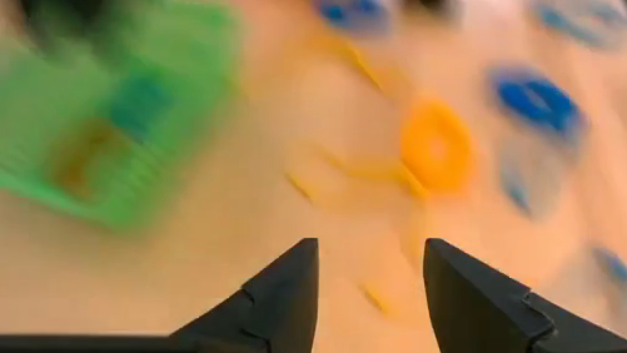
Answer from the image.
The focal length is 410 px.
A string stretched from the spot at pixel (x=373, y=267) to the spot at pixel (x=382, y=162) would measure 7.1 cm.
From the lens, the spot at pixel (x=373, y=267) is about 21.5 cm away.
The actual distance between the spot at pixel (x=517, y=143) and the spot at pixel (x=202, y=197) is close to 20.3 cm.
Of the spot at pixel (x=517, y=143) and the spot at pixel (x=149, y=304), the one farther from the camera is the spot at pixel (x=517, y=143).
Along the camera's viewing axis, the spot at pixel (x=382, y=162) is 25.4 cm out.
